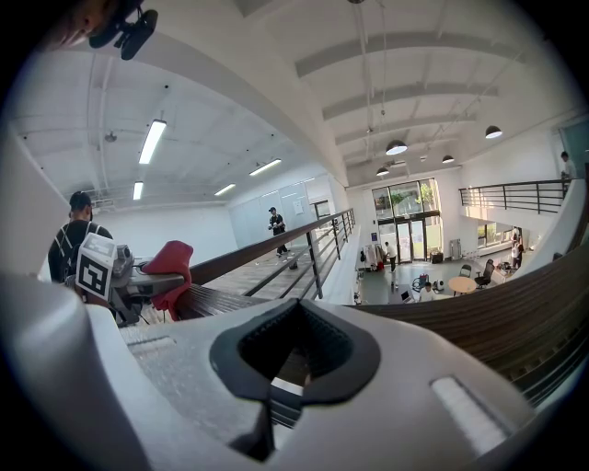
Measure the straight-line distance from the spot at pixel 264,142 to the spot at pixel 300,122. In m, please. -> Roughly 2.825 meters.
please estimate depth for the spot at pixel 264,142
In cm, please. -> Roughly 369.2 centimeters.
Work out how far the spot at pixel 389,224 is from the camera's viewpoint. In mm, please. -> Roughly 6392 millimeters.
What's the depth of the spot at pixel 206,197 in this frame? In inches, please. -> Roughly 211.5 inches.
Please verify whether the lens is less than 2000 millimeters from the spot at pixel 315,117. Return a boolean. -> False
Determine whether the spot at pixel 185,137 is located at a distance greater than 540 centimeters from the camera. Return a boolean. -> False
